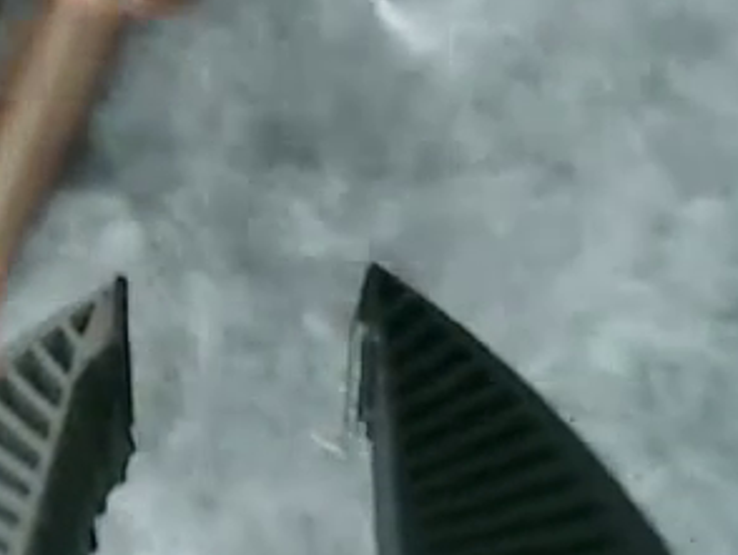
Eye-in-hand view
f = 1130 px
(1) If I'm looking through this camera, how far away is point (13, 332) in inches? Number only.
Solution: 5.5
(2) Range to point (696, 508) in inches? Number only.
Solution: 5.5
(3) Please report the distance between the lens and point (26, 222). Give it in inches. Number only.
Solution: 5.1
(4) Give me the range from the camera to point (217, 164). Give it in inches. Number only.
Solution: 5.1
